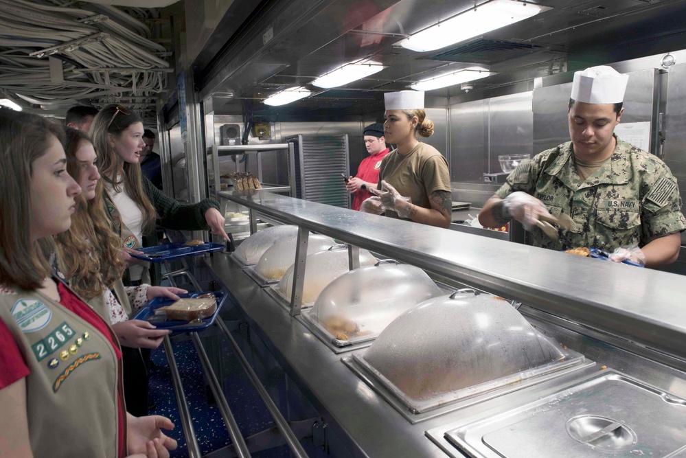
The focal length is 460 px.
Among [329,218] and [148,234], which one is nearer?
[329,218]

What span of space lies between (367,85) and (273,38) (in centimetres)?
291

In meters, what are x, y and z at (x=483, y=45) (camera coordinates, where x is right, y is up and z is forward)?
(1.06, 1.39, 3.50)

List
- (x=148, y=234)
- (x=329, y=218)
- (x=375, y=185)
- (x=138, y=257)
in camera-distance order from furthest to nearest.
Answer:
(x=375, y=185)
(x=148, y=234)
(x=138, y=257)
(x=329, y=218)

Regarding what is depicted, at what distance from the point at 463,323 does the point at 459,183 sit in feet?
16.8

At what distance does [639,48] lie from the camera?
373 cm

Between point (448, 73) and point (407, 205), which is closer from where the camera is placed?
point (407, 205)

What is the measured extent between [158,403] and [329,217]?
200 cm

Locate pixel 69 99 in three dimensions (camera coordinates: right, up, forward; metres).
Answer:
(-3.53, 1.67, 5.98)

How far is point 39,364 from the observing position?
824 mm

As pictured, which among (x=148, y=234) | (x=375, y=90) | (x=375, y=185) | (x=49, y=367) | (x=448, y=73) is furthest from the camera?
(x=375, y=90)

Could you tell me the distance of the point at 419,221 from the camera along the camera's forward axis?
97.7 inches

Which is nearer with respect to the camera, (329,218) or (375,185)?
(329,218)

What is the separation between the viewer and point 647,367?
1.17m

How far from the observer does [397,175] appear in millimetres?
2723

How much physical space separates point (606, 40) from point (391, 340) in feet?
12.2

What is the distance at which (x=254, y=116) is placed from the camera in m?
6.21

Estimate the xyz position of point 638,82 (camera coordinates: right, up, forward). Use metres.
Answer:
(1.91, 0.95, 3.00)

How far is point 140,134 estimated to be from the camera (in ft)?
8.04

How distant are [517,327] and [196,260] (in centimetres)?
253

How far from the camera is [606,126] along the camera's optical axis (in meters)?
1.92

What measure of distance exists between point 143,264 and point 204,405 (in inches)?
35.9

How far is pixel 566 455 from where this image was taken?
877 mm
